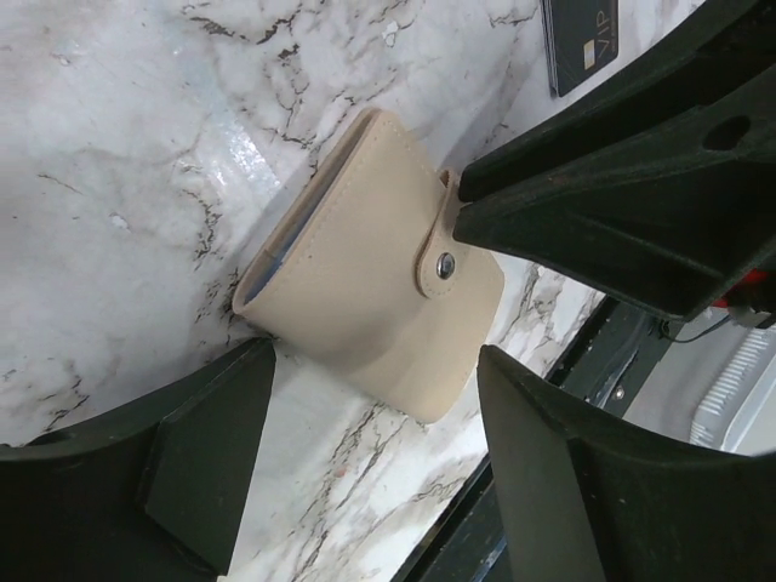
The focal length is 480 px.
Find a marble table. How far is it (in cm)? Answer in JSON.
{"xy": [121, 182], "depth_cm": 11.3}
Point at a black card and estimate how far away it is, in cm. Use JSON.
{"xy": [580, 43], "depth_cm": 21.1}
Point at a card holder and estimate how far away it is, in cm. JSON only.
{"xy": [352, 285], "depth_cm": 14.8}
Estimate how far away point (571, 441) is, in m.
0.074
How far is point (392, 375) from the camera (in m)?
0.172
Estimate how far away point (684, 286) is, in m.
0.149
